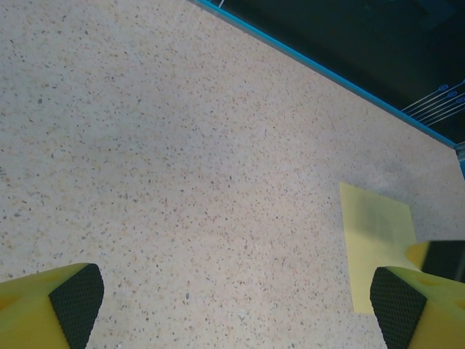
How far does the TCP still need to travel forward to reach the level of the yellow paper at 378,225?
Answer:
31.2 cm
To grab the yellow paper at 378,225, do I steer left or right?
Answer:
right
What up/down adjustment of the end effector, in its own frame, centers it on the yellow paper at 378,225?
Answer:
21.3 cm down
